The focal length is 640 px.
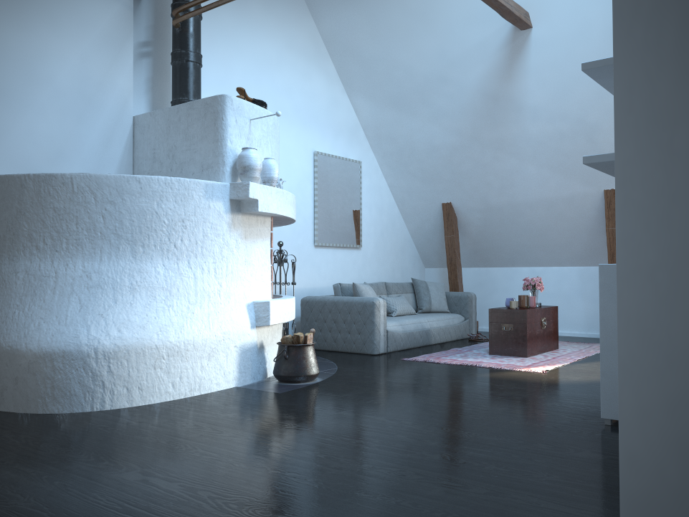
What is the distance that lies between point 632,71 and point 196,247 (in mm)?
3689

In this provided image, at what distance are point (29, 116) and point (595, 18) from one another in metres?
5.37

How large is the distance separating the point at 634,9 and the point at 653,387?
96 centimetres

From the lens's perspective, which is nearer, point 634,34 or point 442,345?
point 634,34

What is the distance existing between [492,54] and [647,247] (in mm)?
6137

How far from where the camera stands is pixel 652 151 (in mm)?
1557

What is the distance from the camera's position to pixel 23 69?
5.00 m

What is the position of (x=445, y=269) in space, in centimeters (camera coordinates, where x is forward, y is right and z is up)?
(985, 157, -17)

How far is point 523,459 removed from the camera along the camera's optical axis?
9.71 ft

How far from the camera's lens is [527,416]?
3.86m

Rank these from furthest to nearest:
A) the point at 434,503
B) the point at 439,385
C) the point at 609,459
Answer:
1. the point at 439,385
2. the point at 609,459
3. the point at 434,503

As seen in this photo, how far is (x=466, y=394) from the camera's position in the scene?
4553 millimetres

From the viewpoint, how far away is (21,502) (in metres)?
2.46

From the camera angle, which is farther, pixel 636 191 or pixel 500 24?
pixel 500 24

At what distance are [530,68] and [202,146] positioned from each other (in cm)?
395

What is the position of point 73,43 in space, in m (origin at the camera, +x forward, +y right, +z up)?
(5.32, -2.26, 1.79)

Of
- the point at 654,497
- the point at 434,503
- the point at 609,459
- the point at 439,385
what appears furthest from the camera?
the point at 439,385

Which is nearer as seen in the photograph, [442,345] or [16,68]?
[16,68]

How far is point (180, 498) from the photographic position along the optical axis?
97.9 inches

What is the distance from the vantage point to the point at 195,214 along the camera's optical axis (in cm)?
480

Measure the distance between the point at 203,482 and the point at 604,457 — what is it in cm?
184

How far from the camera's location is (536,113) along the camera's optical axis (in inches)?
292

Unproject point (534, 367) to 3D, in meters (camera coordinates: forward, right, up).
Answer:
(5.79, 1.74, -1.00)
